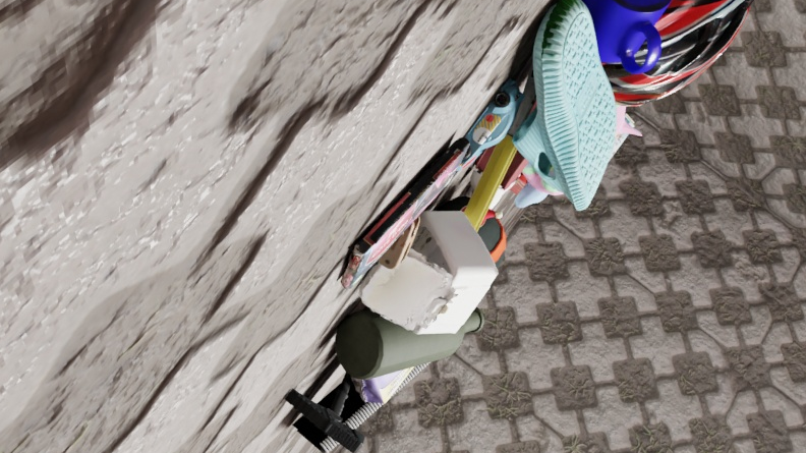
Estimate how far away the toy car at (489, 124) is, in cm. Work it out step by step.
Edges: (519, 88), (462, 168)
Physical size ~ 9.5 cm
Size in the image = sqrt((519 - 462)**2 + (168 - 88)**2) = 98 px
Focal length ~ 930 px
Distance = focal length * physical size / size in the image = 930 * 9.5 / 98 = 90.2 cm
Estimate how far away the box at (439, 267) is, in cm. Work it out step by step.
Edges: (464, 213), (374, 313)
Physical size ~ 13.6 cm
Size in the image = sqrt((464 - 374)**2 + (313 - 213)**2) = 135 px
Distance = focal length * physical size / size in the image = 930 * 13.6 / 135 = 93.7 cm
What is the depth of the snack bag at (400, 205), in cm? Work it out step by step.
Edges: (467, 141), (339, 280)
Physical size ~ 16.4 cm
Size in the image = sqrt((467 - 339)**2 + (280 - 141)**2) = 189 px
Distance = focal length * physical size / size in the image = 930 * 16.4 / 189 = 80.7 cm
